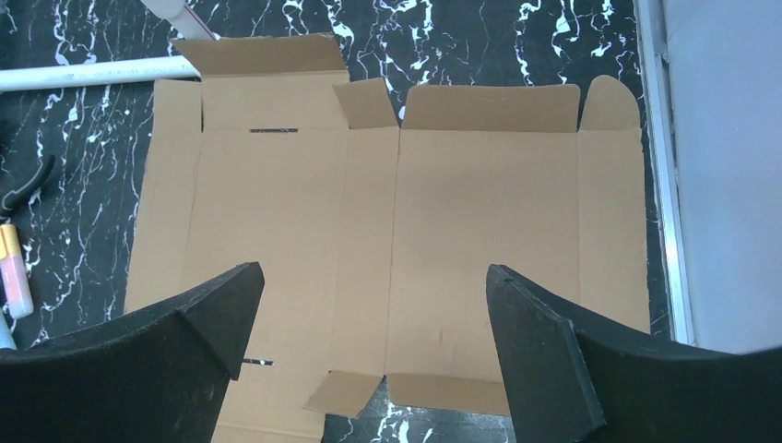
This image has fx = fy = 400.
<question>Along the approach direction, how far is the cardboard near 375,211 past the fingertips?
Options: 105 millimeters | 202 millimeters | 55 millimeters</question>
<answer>202 millimeters</answer>
